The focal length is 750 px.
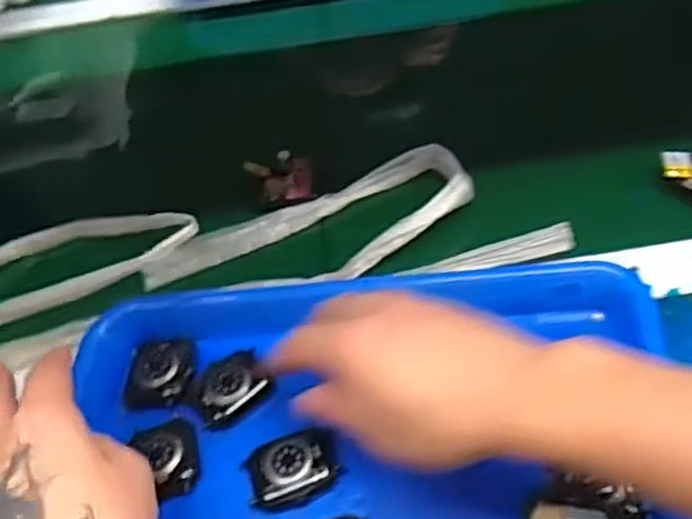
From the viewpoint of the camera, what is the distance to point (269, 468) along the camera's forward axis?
0.403 m

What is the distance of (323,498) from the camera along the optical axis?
15.69 inches

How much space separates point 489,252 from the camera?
474 millimetres

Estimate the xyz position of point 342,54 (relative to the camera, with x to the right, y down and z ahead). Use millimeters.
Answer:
(1, -275, 998)

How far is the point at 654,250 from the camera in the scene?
45.9 centimetres

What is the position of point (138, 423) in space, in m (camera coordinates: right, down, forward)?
(-0.112, 0.091, 0.444)

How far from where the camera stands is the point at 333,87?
1.047 m

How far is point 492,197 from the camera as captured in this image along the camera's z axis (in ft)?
1.713

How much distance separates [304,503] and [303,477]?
0.013m

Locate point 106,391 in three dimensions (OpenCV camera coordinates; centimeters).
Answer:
(-13.3, 7.5, 45.9)

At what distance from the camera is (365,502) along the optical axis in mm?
395

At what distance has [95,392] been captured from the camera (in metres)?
0.456

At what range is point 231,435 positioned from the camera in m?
0.434
